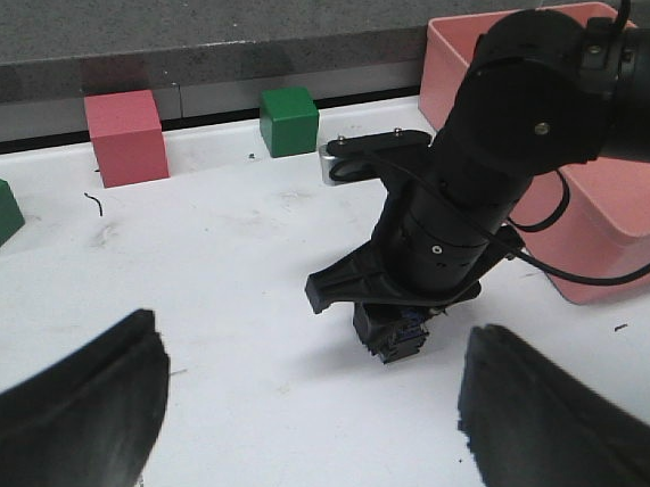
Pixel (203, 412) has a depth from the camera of 39 cm.
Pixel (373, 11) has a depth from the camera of 59 cm.
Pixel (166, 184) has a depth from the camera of 53 cm.
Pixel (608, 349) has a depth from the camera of 45 cm.
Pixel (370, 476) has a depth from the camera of 37 cm.
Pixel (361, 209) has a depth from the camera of 53 cm.
